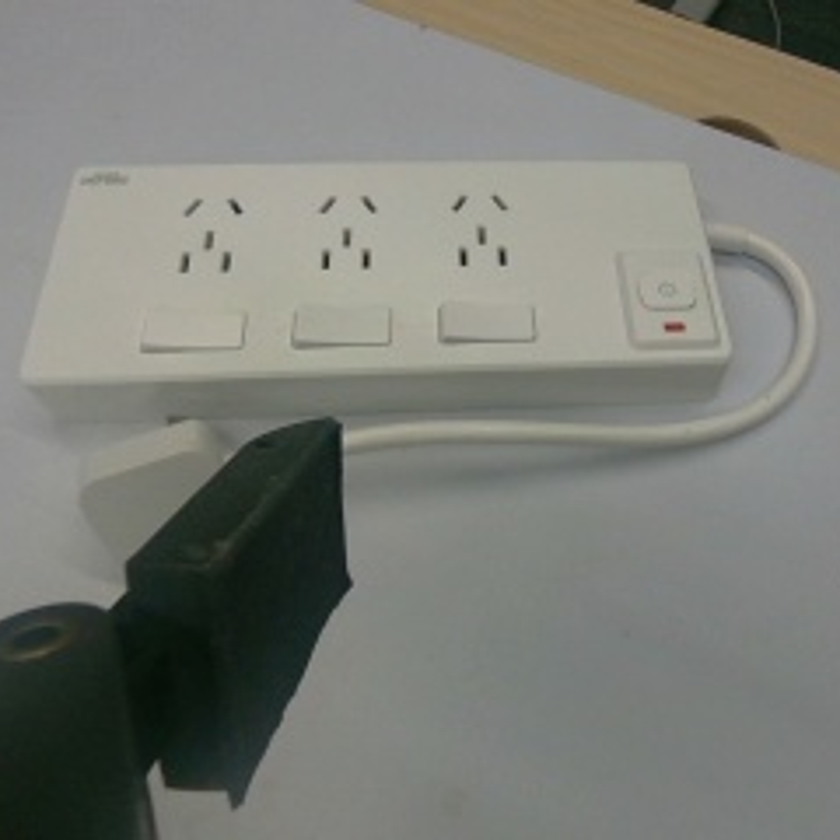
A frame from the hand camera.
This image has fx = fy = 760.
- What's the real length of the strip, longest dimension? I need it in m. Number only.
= 0.213
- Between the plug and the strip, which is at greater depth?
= strip
